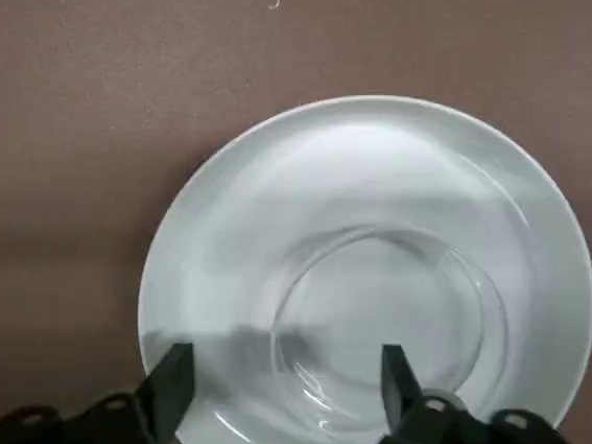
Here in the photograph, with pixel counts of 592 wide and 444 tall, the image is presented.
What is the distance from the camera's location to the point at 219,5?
0.162 meters

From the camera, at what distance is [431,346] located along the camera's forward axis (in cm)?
18.2

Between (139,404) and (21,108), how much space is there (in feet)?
0.438

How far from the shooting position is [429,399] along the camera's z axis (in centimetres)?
10.2

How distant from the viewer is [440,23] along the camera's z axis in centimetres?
16.2

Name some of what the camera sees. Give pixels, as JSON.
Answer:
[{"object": "clear petri dish", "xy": [393, 314]}]

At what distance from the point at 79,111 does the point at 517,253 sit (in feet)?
0.639

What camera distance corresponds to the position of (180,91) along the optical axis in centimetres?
16.7

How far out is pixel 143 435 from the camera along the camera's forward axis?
8.4 centimetres

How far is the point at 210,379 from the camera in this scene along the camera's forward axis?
0.595ft

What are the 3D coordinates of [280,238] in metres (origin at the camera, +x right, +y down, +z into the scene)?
(-0.007, 0.007, 0.174)

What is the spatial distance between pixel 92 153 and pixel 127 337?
0.273 ft

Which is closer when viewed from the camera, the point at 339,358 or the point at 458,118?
the point at 458,118

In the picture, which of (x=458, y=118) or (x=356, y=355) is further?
(x=356, y=355)

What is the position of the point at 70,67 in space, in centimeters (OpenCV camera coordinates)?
(-9.1, -6.3, 16.6)

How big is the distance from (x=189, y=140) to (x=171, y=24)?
4.6 cm

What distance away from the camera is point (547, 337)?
174 mm
